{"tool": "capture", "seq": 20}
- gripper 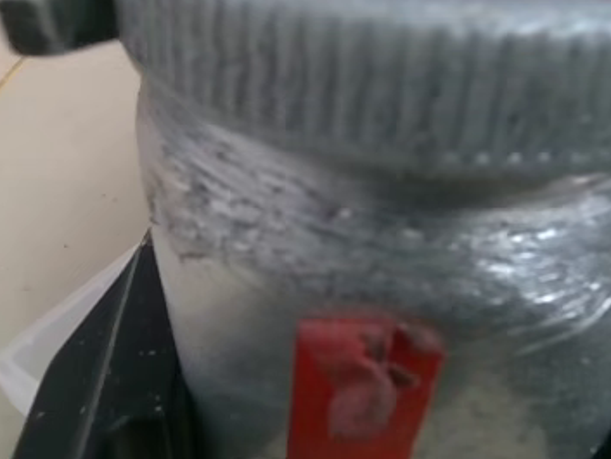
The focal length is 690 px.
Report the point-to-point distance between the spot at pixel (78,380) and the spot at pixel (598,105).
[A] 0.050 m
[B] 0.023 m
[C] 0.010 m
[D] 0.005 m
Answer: [A]
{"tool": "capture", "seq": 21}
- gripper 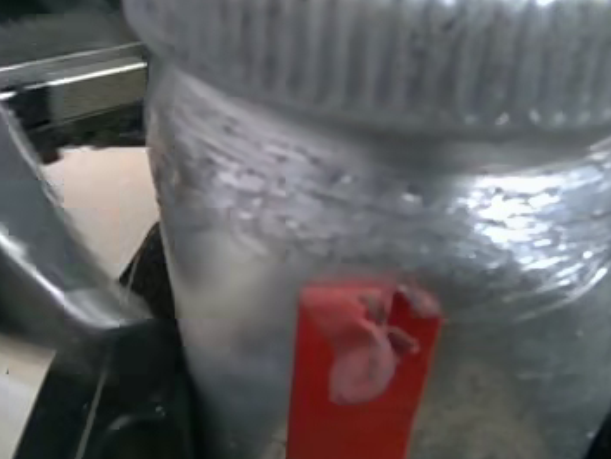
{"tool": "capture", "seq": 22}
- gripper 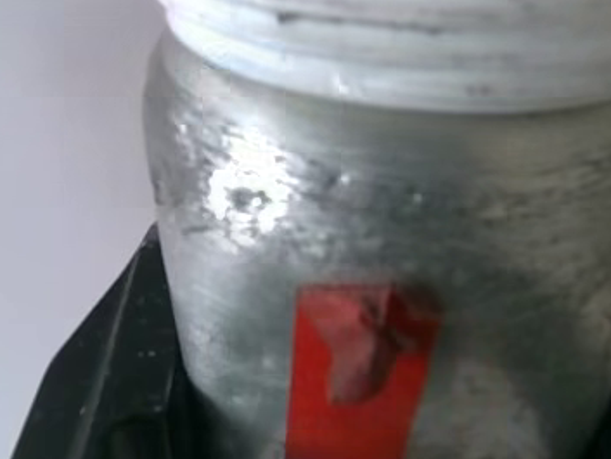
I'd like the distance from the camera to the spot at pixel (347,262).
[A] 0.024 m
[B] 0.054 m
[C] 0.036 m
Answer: [B]
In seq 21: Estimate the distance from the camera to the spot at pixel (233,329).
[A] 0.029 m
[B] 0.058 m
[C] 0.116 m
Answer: [B]
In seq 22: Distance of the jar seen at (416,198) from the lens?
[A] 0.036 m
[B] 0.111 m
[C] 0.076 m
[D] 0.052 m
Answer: [D]
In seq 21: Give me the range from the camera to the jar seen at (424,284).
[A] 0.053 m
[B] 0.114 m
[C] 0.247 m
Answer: [A]
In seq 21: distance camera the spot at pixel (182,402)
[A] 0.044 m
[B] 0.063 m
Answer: [B]
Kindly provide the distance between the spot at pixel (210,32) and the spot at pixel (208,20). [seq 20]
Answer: 0.001 m
